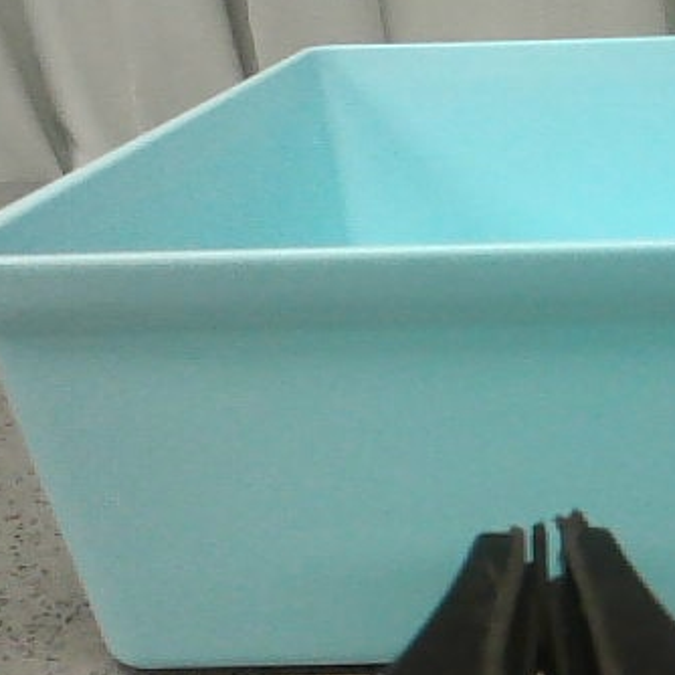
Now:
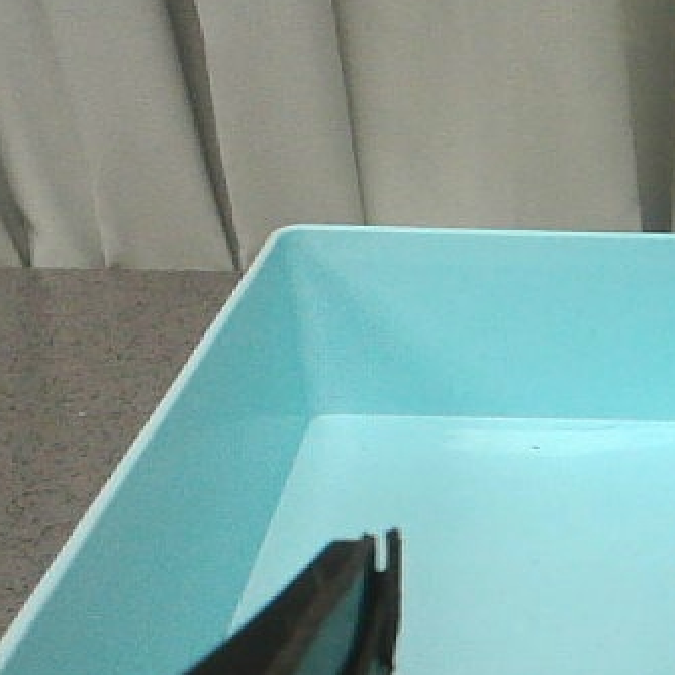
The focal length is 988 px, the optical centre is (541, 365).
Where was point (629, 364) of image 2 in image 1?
[670, 182]
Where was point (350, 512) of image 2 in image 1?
hidden
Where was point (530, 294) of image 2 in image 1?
[564, 106]
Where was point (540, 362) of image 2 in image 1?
[578, 185]
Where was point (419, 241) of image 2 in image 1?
[448, 53]
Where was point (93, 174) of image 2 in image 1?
[130, 74]
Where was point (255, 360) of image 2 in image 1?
[283, 148]
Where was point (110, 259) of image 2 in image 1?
hidden
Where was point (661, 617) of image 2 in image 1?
out of view
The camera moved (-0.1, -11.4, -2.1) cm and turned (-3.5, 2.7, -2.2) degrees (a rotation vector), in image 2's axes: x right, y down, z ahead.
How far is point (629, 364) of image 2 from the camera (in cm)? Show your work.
Match in image 1: (670, 182)
Lens distortion: small
With the camera's turn undone = (670, 182) rotated by (3.5, -2.7, 2.2) degrees = (632, 124)
Shift in y = 124 - 364 = -240 px
Pixels from centre = 124 - 365 = -241 px
Depth = (focal length * move down - pixels from centre * move ahead) / shift = (988 * (-11.4) - (-241) * (-2.1)) / (-240) = (-11263.2 - 506.1) / (-240) = -11769.3 / (-240) = 49.0 cm
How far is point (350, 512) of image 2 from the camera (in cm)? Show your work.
Match in image 1: hidden, so can't triangulate
Depth by eye: about 43.5 cm
